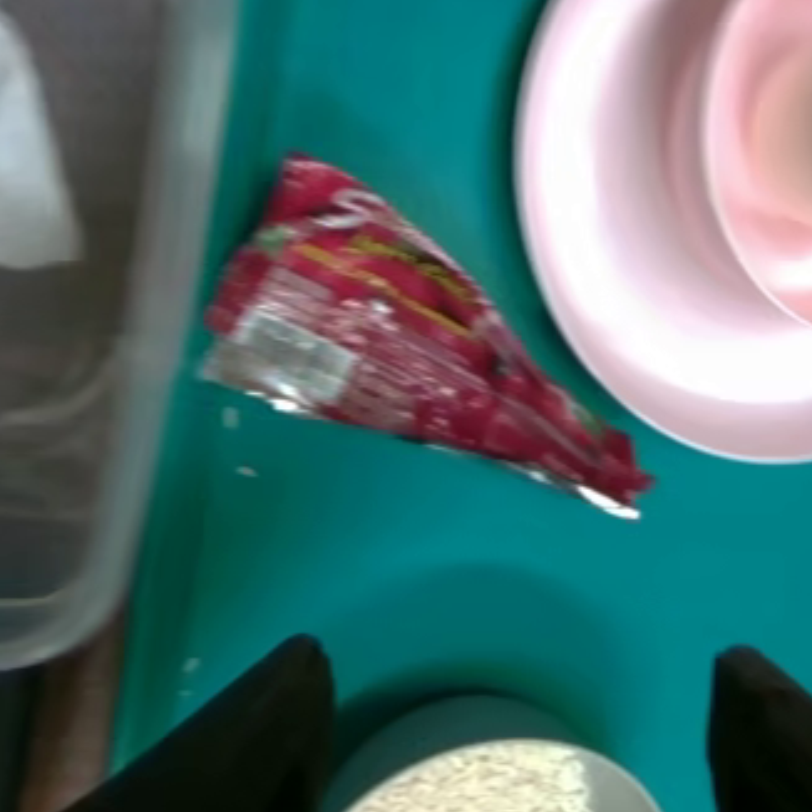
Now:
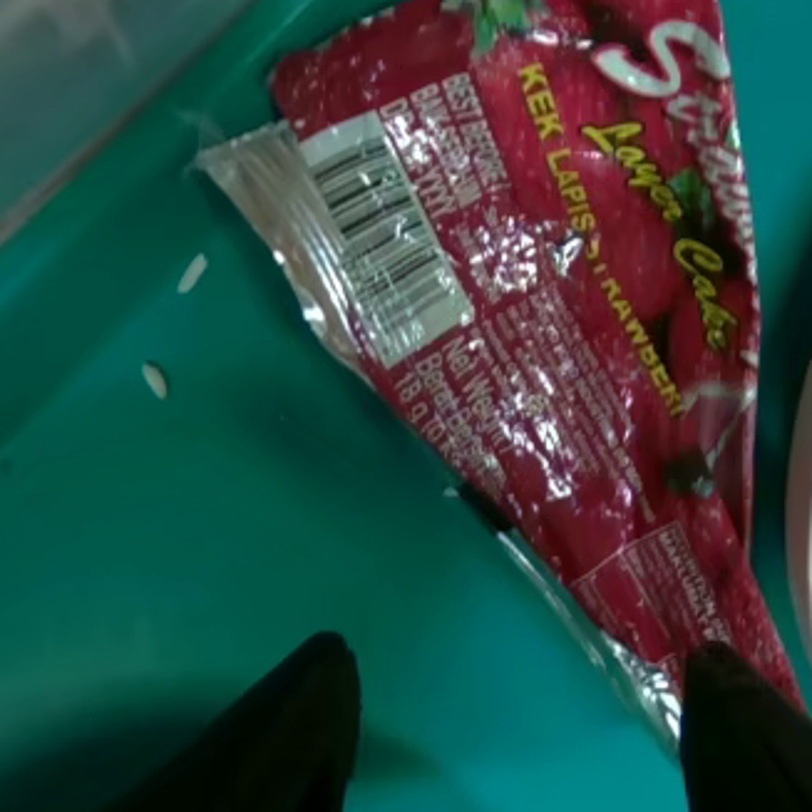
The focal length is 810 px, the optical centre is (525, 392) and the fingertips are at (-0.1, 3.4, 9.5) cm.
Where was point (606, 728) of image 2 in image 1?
[561, 507]
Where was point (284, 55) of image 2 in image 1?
[202, 313]
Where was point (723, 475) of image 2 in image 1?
[511, 358]
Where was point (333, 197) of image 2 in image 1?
[261, 351]
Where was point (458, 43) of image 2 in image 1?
[266, 260]
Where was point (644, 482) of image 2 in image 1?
[485, 379]
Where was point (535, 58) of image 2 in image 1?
[301, 242]
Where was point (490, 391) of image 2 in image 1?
[390, 385]
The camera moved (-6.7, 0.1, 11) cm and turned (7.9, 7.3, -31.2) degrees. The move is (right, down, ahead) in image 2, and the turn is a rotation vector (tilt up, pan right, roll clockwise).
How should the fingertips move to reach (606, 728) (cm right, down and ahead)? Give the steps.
In image 1: (561, 507)
Lens distortion: small
With the camera's turn undone = (561, 507) rotated by (-7.9, -7.3, 31.2) degrees = (364, 594)
Parallax in x = 364 - 606 = -242 px
Pixels from centre = 364 - 525 = -161 px
Depth = (focal length × move right - pixels from centre × move ahead) / parallax = (810 × (-6.7) - (-161) × 11) / (-242) = (-5427 - (-1771)) / (-242) = -3656 / (-242) = 15.1 cm
Right of the camera = (x - centre x) × depth / focal length = (606 - 525) × 15.1 / 810 = 1.5 cm
Down from the camera = (y - centre y) × depth / focal length = (728 - 392) × 15.1 / 810 = 6.3 cm
Offset = (right, down, depth) - fingertips = (1.5, 6.3, 15.1) - (-0.1, 3.4, 9.5) = (1.6, 2.9, 5.6) cm
Is that point where the fingertips would close? no
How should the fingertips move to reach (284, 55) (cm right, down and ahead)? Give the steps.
In image 1: (202, 313)
Lens distortion: small
With the camera's turn undone = (202, 313) rotated by (-7.9, -7.3, 31.2) degrees = (151, 229)
Parallax in y = 229 - 55 = 174 px
Pixels from centre = 229 - 392 = -163 px
Depth = (focal length × move down - pixels from centre × move ahead) / parallax = (810 × 0.1 - (-163) × 11) / 174 = (81 - (-1793)) / 174 = 1874 / 174 = 10.8 cm
Right of the camera = (x - centre x) × depth / focal length = (284 - 525) × 10.8 / 810 = -3.2 cm
Down from the camera = (y - centre y) × depth / focal length = (55 - 392) × 10.8 / 810 = -4.5 cm
Offset = (right, down, depth) - fingertips = (-3.2, -4.5, 10.8) - (-0.1, 3.4, 9.5) = (-3.1, -7.9, 1.3) cm
Is that point where the fingertips would close? no
